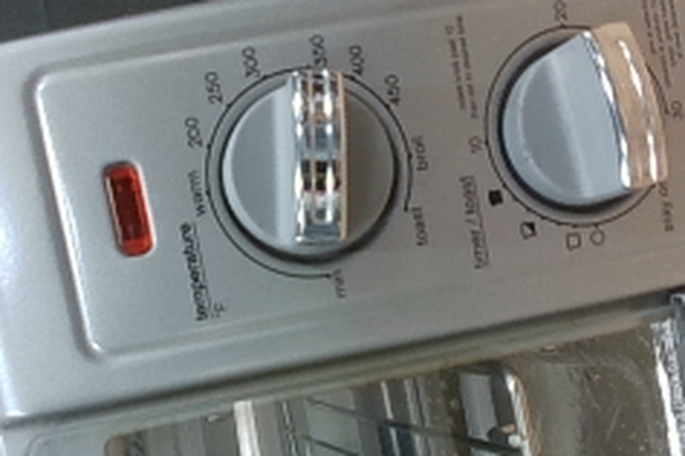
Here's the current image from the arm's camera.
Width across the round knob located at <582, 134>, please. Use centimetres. 3.0 centimetres
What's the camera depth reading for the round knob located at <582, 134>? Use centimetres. 18.5 centimetres
